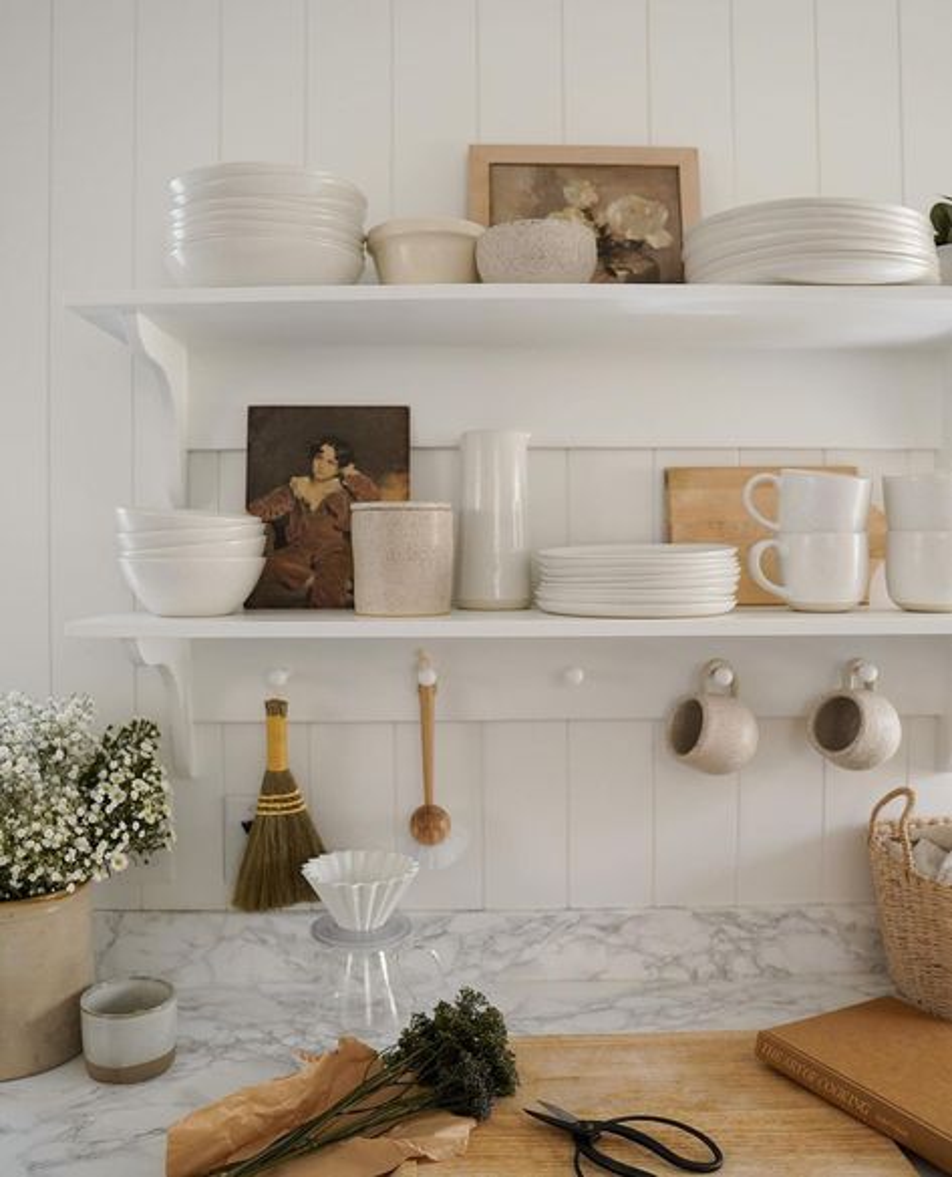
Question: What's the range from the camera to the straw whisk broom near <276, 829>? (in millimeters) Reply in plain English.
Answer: From the viewpoint of this photo, the straw whisk broom near <276, 829> is 1724 millimeters away.

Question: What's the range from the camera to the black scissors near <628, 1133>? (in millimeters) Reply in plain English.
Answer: From the viewpoint of this photo, the black scissors near <628, 1133> is 1443 millimeters away.

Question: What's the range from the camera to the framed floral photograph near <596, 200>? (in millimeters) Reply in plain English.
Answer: From the viewpoint of this photo, the framed floral photograph near <596, 200> is 1737 millimeters away.

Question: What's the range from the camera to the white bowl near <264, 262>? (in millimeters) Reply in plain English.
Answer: From the viewpoint of this photo, the white bowl near <264, 262> is 1563 millimeters away.

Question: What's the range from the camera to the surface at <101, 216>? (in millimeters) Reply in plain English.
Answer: From the viewpoint of this photo, the surface at <101, 216> is 1760 millimeters away.

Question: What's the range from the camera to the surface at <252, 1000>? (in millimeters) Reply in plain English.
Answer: From the viewpoint of this photo, the surface at <252, 1000> is 1717 millimeters away.

